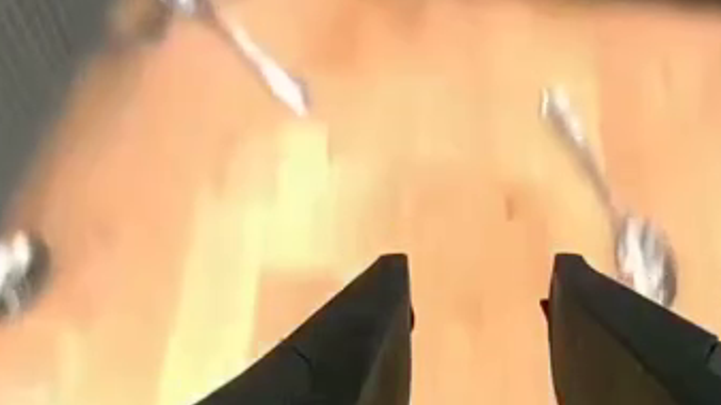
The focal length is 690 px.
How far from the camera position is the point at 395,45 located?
532 millimetres

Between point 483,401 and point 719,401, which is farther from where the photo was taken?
point 483,401

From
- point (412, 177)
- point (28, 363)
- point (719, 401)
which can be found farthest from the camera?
point (412, 177)

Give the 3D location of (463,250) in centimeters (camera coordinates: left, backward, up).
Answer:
(-6.9, -45.7, -3.1)

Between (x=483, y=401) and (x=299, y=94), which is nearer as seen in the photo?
(x=483, y=401)

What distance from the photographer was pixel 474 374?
16.53 inches

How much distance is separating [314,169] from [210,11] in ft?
0.521

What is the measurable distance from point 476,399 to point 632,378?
356 mm

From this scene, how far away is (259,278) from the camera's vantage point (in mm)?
439

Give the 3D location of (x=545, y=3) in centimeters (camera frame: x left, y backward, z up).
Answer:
(-15.6, -56.5, 16.8)

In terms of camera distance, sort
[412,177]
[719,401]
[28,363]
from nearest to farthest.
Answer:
[719,401] → [28,363] → [412,177]

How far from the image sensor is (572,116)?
1.685ft

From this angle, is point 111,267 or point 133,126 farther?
point 133,126

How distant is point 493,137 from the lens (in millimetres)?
499

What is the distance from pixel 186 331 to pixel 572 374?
0.357m

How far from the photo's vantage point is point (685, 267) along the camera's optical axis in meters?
0.462

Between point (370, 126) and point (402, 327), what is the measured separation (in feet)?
1.361

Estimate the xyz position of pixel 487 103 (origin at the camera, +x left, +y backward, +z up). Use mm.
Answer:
(-96, -513, 75)

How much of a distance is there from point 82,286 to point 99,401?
7.0cm

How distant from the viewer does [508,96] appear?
0.517m

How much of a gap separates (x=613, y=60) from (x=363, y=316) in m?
0.520

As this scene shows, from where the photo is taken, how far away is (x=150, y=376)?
0.408 meters

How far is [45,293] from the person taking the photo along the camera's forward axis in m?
0.426
